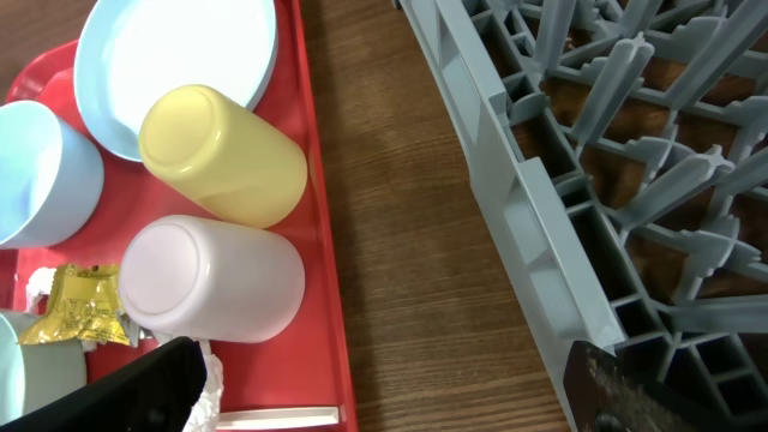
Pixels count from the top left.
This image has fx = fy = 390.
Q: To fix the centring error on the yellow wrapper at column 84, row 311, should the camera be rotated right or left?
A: Left
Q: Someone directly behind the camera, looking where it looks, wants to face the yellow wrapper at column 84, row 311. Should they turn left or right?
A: Left
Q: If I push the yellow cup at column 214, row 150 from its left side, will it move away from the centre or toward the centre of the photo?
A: Toward the centre
